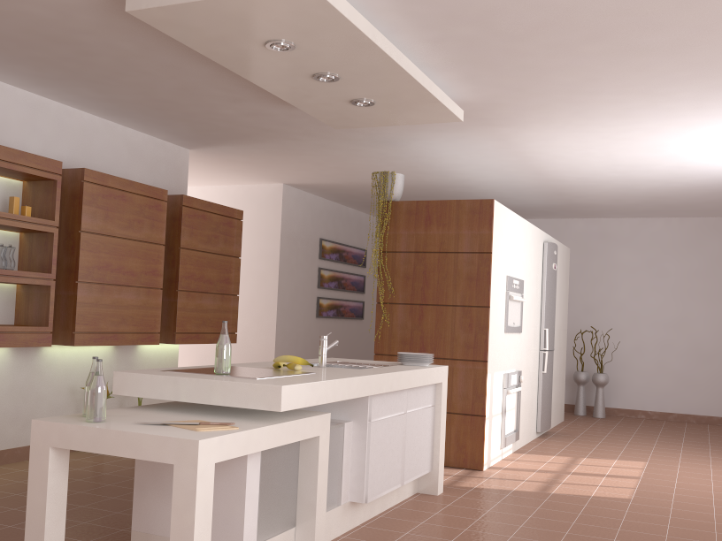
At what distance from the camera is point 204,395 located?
3.13m

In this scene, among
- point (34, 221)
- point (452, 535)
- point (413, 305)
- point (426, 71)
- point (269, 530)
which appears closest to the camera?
point (269, 530)

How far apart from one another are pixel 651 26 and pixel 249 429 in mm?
2616

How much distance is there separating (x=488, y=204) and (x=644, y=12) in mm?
2389

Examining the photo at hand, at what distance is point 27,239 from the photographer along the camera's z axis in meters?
5.12

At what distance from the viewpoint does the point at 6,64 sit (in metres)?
4.73

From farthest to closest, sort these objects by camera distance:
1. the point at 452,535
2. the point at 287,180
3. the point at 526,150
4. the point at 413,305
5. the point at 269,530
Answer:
1. the point at 287,180
2. the point at 526,150
3. the point at 413,305
4. the point at 452,535
5. the point at 269,530

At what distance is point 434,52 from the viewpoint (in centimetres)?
419

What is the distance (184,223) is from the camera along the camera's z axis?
6296 mm

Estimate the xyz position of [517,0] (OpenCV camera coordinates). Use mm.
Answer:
(685, -1186, 3482)

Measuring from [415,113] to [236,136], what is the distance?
199 centimetres

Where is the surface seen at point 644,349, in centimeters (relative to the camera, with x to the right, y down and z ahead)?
(352, 98, 975)

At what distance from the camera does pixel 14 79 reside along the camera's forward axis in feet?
16.5

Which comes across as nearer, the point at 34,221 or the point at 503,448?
the point at 34,221

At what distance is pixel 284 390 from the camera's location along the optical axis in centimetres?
301

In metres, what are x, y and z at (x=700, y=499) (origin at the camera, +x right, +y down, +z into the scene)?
(2.21, 1.49, 5.08)

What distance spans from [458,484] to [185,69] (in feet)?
10.3

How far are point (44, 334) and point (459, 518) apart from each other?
281 centimetres

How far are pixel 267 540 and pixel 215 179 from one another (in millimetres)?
5773

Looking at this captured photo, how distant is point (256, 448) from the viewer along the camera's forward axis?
2.89 meters

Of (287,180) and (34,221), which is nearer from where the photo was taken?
(34,221)

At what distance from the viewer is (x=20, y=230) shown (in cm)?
496

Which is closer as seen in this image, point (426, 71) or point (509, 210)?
point (426, 71)
